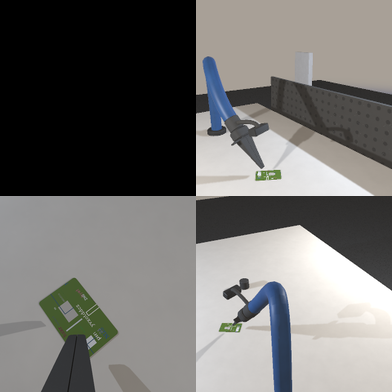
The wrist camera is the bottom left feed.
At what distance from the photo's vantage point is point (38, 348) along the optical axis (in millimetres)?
147

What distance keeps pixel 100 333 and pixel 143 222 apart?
16.5 centimetres

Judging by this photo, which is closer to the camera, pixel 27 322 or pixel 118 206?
pixel 27 322

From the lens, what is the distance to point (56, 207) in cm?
19.6

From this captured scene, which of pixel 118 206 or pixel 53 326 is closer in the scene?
pixel 53 326

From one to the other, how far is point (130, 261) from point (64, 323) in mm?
114

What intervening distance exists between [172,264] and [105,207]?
126 mm

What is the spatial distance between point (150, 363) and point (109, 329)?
0.056 m

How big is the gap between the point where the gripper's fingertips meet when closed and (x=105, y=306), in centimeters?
4.9

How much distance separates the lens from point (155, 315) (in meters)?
0.157

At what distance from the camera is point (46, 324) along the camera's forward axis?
0.154 metres

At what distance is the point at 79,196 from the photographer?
20.1 centimetres

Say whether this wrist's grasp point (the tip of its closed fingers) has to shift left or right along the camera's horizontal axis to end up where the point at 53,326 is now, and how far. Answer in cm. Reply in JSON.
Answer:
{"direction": "left", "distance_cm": 3.1}

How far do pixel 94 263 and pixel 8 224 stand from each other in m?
0.137

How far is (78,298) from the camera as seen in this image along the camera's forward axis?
16.1cm

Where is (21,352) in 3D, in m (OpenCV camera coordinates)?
(-0.084, 0.064, 0.146)

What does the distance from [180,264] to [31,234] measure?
20.5 cm

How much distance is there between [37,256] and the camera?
0.576ft

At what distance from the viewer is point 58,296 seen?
0.161 metres

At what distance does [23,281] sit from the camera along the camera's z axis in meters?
0.167

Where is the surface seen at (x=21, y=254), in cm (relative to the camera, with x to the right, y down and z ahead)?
(-10.1, -5.3, 17.6)

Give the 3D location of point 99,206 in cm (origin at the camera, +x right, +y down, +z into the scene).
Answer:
(0.2, -12.9, 19.6)

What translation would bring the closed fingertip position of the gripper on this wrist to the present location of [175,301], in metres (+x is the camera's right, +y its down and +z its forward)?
(0.114, -0.031, 0.033)
